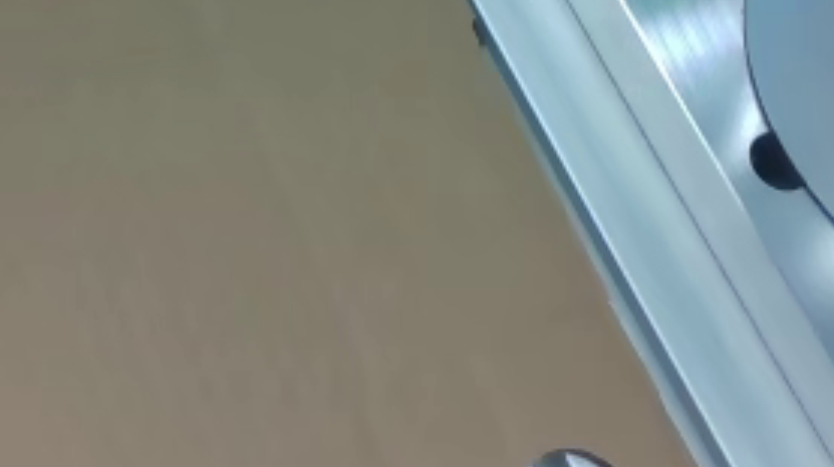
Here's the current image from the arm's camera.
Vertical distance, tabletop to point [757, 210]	18mm.
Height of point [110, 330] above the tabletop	0mm.
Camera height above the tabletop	393mm.
